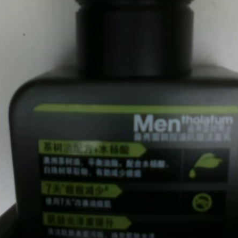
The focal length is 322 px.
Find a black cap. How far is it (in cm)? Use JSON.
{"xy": [136, 36], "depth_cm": 7.5}
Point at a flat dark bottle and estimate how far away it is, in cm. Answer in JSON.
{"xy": [133, 164], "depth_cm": 7.3}
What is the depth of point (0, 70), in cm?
11.2
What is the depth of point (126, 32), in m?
0.075
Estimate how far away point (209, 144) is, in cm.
7.2
